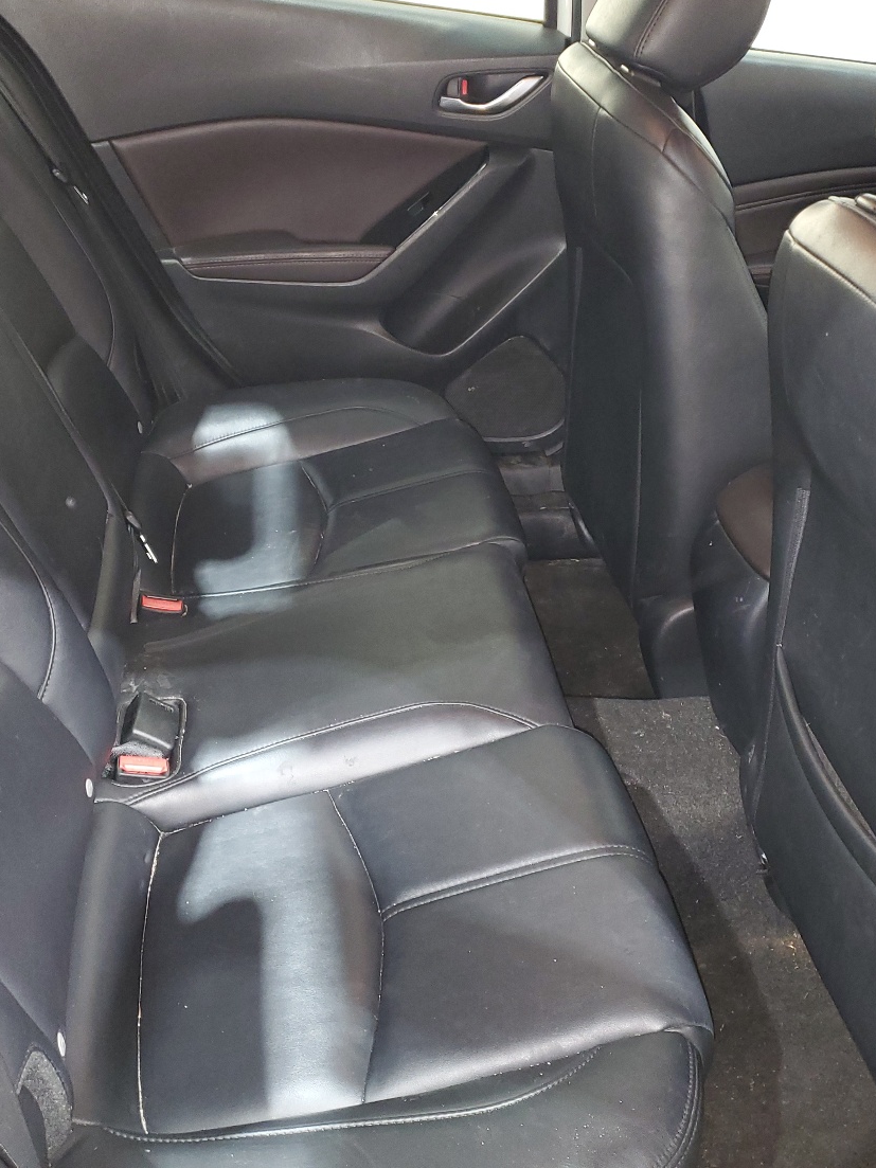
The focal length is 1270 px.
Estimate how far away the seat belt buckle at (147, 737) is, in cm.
128.0
